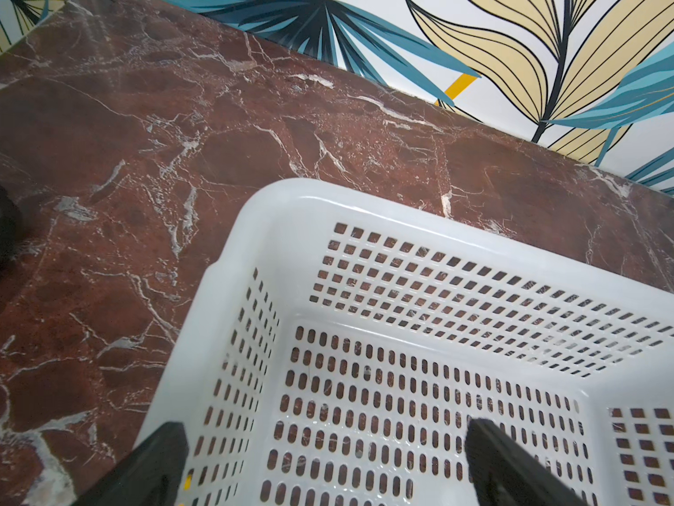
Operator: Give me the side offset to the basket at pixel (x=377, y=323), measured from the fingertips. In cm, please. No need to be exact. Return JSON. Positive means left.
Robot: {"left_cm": -4}
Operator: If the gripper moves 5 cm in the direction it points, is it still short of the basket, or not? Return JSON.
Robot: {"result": true}
